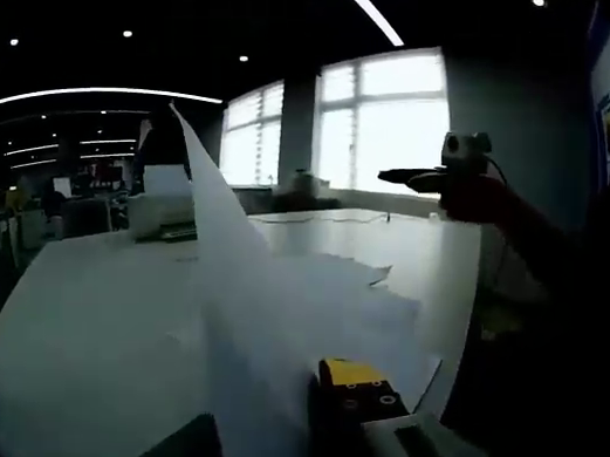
From the viewpoint of this photo, the white printer @ (165, 213) is 75 centimeters away.
From the viewpoint of this photo, the spot at pixel (426, 111) is 214 centimeters away.
From the viewpoint of this photo, the spot at pixel (447, 342) is 24 centimeters away.
From the viewpoint of this photo, the spot at pixel (285, 94) is 321 centimeters away.
From the viewpoint of this photo, the spot at pixel (403, 70) is 223 centimeters away.
From the viewpoint of this photo, the spot at pixel (245, 157) is 392 centimeters away.
Out of the spot at pixel (175, 347) and the spot at pixel (364, 258), the one further from the camera is the spot at pixel (364, 258).
